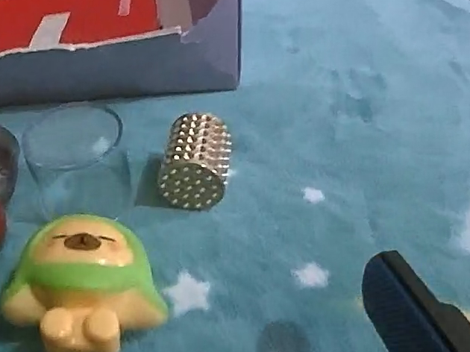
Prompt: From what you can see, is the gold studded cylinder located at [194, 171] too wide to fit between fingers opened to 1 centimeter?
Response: yes

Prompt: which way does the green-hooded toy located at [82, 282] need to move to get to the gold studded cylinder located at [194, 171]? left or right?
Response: right

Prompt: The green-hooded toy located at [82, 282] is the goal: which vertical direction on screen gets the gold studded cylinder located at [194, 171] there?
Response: down

